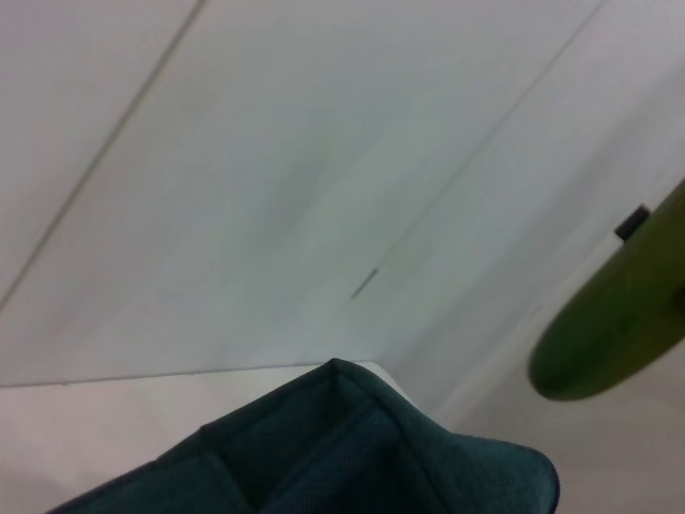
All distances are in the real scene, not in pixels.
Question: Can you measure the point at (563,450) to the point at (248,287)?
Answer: 51.3 inches.

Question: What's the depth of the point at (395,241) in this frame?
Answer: 26.3 inches.

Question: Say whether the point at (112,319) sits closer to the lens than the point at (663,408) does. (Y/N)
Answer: Y.

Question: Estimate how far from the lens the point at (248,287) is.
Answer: 21.8 inches.

